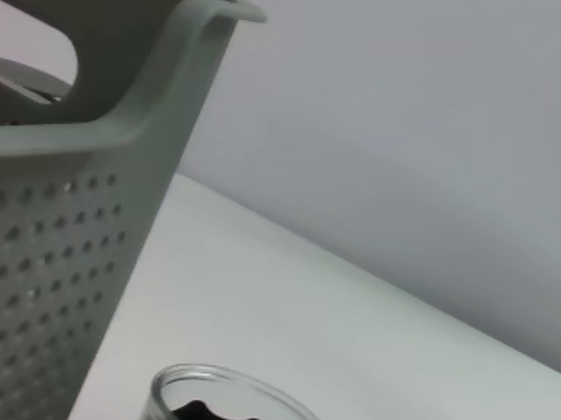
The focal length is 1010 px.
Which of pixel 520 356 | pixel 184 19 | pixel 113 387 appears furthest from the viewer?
pixel 520 356

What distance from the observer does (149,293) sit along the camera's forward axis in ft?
1.982

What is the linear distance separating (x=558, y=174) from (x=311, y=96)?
8.40 inches

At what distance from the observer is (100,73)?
0.361 m

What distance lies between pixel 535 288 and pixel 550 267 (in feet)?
0.072

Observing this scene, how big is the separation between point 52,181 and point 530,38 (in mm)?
614

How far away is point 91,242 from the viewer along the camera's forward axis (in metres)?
0.285

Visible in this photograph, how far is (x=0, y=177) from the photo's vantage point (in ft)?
0.737

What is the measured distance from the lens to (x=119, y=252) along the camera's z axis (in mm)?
309

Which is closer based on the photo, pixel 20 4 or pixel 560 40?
pixel 20 4

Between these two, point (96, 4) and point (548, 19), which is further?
point (548, 19)

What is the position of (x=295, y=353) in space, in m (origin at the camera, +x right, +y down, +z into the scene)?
(0.009, 0.087, 0.605)

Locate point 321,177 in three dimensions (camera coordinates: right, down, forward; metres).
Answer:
(0.035, -0.028, 0.861)

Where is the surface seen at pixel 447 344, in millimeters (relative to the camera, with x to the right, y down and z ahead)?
(124, 100, 738)

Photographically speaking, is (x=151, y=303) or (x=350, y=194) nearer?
(x=151, y=303)

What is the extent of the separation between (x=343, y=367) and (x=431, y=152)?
0.274 m

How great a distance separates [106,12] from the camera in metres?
0.358

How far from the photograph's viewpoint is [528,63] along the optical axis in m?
0.796

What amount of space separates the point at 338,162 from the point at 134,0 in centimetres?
51.2

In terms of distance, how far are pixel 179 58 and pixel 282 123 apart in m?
0.603

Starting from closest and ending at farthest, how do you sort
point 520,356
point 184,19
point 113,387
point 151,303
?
point 184,19 → point 113,387 → point 151,303 → point 520,356

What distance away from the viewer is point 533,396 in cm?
70.3

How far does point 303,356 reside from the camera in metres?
0.605
